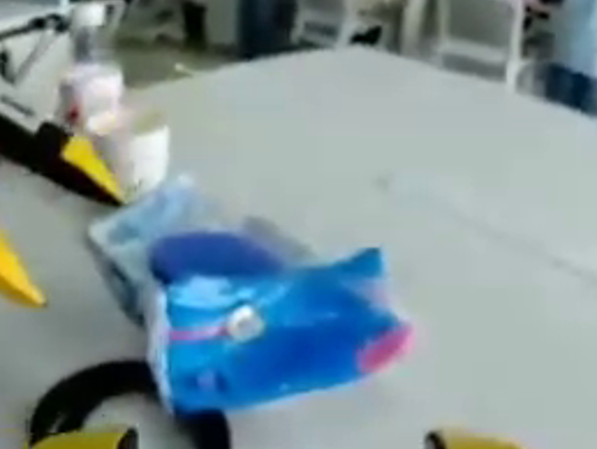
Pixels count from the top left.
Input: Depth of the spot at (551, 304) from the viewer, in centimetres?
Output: 34.6
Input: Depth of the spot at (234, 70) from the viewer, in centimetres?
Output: 84.4
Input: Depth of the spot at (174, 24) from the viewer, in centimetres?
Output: 420.2
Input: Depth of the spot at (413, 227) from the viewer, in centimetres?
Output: 42.9
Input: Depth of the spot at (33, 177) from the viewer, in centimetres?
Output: 46.0
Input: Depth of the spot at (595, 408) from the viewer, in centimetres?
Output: 25.8
